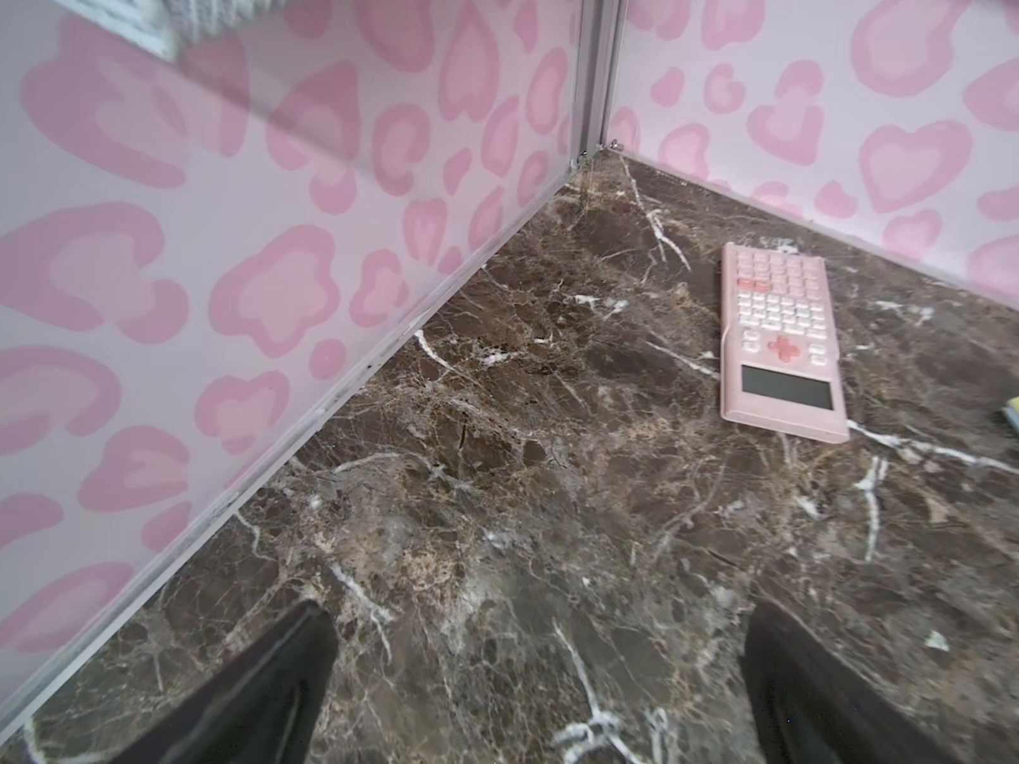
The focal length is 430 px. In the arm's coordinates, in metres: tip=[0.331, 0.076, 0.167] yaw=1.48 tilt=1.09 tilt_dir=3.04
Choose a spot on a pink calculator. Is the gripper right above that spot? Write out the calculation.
Pink calculator: pixel (781, 344)
Spot straight below the gripper: (532, 669)
Offset right in the picture ≈ 0.181 m
Offset up in the picture ≈ 0.185 m
Picture right, in the arm's axes = (cos(yaw), sin(yaw)) = (cos(1.48), sin(1.48)) = (0.091, 0.996)
Picture up, in the arm's axes = (-sin(yaw), cos(yaw)) = (-0.996, 0.091)
Move = offset right · picture right + offset up · picture up = 0.181 · (0.091, 0.996) + 0.185 · (-0.996, 0.091) = (-0.168, 0.197) m
New position = tip + move = (0.331, 0.076) + (-0.168, 0.197) = (0.163, 0.273) m
Distance to move = √((-0.168)² + 0.197²) = 0.259 m
Lined up (within 0.02 m)? 0.259 ≥ 0.02, so no
